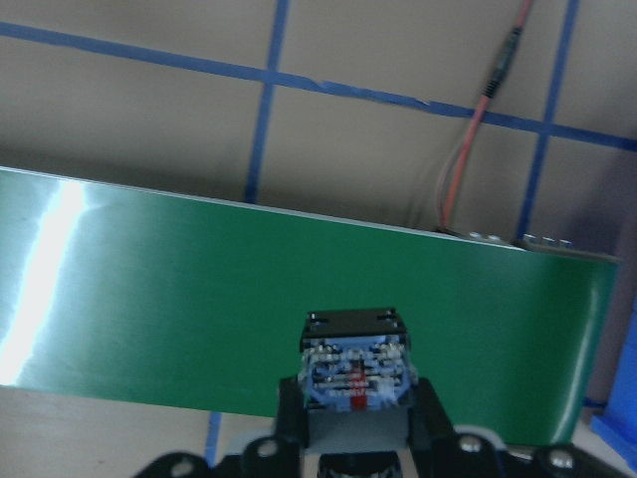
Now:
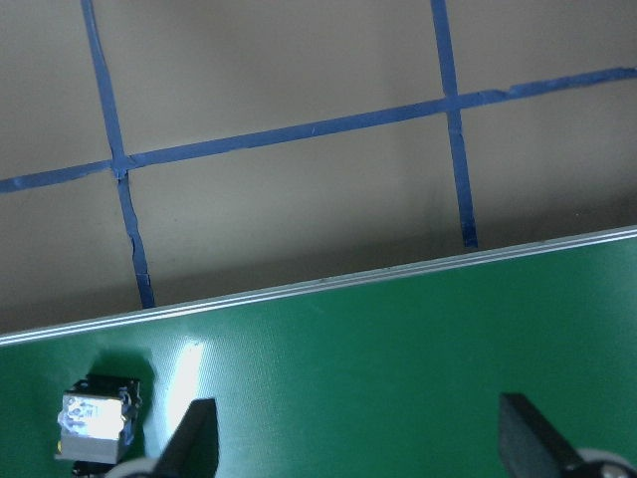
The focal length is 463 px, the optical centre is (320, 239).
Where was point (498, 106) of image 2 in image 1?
[306, 93]
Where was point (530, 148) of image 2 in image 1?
[322, 138]
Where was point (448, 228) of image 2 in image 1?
[234, 181]
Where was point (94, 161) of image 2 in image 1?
out of view
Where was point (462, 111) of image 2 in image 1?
[276, 86]
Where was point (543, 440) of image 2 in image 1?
on the gripper
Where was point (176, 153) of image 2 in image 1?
[8, 29]
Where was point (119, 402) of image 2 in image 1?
out of view
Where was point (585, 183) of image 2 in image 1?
[358, 184]
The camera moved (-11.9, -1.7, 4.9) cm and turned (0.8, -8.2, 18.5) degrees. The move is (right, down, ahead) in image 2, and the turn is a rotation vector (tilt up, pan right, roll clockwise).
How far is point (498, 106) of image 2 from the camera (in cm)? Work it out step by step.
Match in image 1: (306, 93)
Lens distortion: small
With the camera's turn undone = (306, 93) rotated by (-0.8, 8.2, -18.5) degrees = (327, 101)
Parallax in x = 327 - 498 = -171 px
Pixels from centre = 327 - 320 = 7 px
Depth = (focal length * move right - pixels from centre * move ahead) / parallax = (463 * (-11.9) - 7 * 4.9) / (-171) = (-5509.7 - 34.3) / (-171) = -5544 / (-171) = 32.4 cm
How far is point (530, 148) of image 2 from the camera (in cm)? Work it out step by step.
Match in image 1: (322, 138)
Lens distortion: small
With the camera's turn undone = (322, 138) rotated by (-0.8, 8.2, -18.5) degrees = (356, 138)
Parallax in x = 356 - 530 = -174 px
Pixels from centre = 356 - 320 = 36 px
Depth = (focal length * move right - pixels from centre * move ahead) / parallax = (463 * (-11.9) - 36 * 4.9) / (-174) = (-5509.7 - 176.4) / (-174) = -5686.1 / (-174) = 32.7 cm
